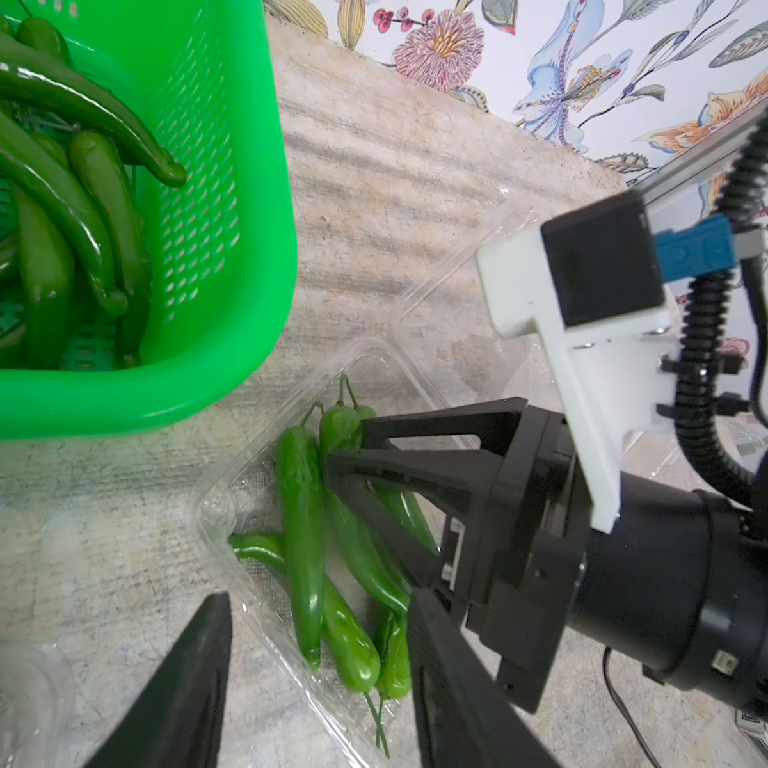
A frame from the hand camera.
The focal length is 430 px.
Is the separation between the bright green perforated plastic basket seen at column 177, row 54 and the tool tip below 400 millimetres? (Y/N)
Y

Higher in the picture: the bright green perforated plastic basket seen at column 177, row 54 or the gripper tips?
the bright green perforated plastic basket seen at column 177, row 54

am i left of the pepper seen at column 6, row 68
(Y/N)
N

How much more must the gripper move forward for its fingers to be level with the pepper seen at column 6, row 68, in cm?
12.6 centimetres

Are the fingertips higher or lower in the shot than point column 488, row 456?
lower

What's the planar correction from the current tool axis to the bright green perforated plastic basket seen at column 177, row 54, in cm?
left by 7.6 centimetres, up by 12.6 centimetres

